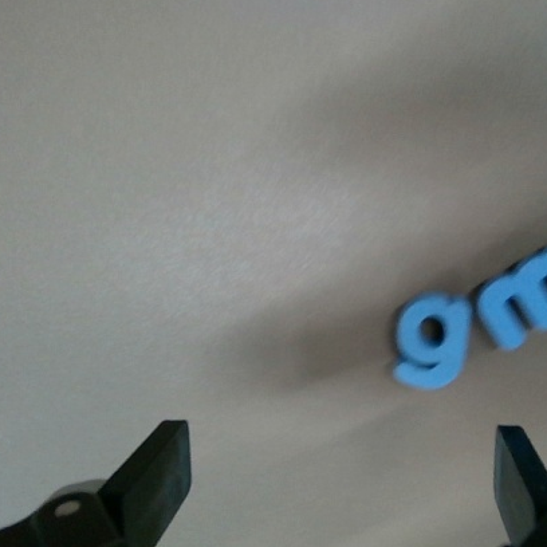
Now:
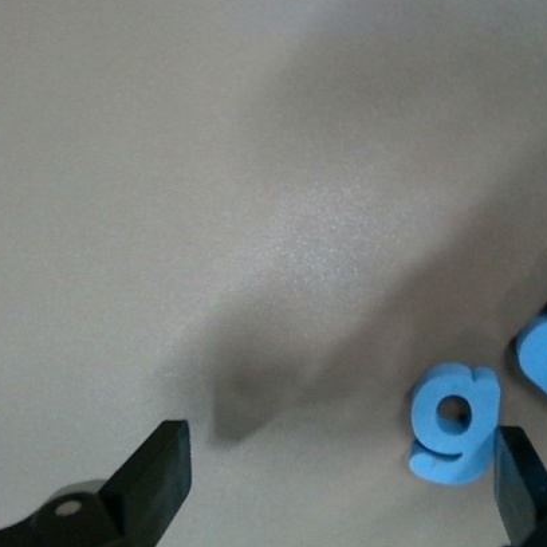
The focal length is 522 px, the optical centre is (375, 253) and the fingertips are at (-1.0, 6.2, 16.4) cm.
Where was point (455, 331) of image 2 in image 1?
[442, 267]
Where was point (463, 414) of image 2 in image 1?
[437, 334]
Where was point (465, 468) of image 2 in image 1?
[439, 375]
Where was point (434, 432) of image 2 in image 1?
[416, 345]
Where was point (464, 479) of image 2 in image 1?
[438, 384]
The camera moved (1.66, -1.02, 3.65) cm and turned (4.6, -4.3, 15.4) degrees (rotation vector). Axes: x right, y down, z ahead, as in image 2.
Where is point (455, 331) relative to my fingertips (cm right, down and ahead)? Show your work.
In image 1: (442, 267)
Lens distortion: small
Corrected for the turn = (442, 267) rotated by (-4.6, 4.3, -15.4) degrees = (489, 285)
Disparity in y = 285 − 331 = -46 px
Pixels from centre = 285 − 253 = 32 px
Depth = (focal length × move down − pixels from centre × move ahead) ÷ disparity = (522 × (-1.02) − 32 × 3.65) ÷ (-46) = (-532.44 − 116.8) ÷ (-46) = -649.24 ÷ (-46) = 14.1 cm
Right of the camera = (x − centre x) × depth ÷ focal length = (455 − 375) × 14.1 ÷ 522 = 2.2 cm
Down from the camera = (y − centre y) × depth ÷ focal length = (331 − 253) × 14.1 ÷ 522 = 2.1 cm
Offset = (right, down, depth) − fingertips = (2.2, 2.1, 14.1) − (-1.0, 6.2, 16.4) = (3.2, -4.1, -2.3) cm
If I closed now, would that point be between the fingertips? no
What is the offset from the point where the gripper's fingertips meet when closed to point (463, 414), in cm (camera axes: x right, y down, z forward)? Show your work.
In image 1: (437, 334)
Lens distortion: small
Corrected for the turn = (437, 334) rotated by (-4.6, 4.3, -15.4) degrees = (504, 353)
Disparity in y = 353 − 414 = -61 px
Pixels from centre = 353 − 253 = 100 px
Depth = (focal length × move down − pixels from centre × move ahead) ÷ disparity = (522 × (-1.02) − 100 × 3.65) ÷ (-61) = (-532.44 − 365) ÷ (-61) = -897.44 ÷ (-61) = 14.7 cm
Right of the camera = (x − centre x) × depth ÷ focal length = (463 − 375) × 14.7 ÷ 522 = 2.5 cm
Down from the camera = (y − centre y) × depth ÷ focal length = (414 − 253) × 14.7 ÷ 522 = 4.5 cm
Offset = (right, down, depth) − fingertips = (2.5, 4.5, 14.7) − (-1.0, 6.2, 16.4) = (3.5, -1.7, -1.7) cm
If I closed now, would that point be between the fingertips? maybe
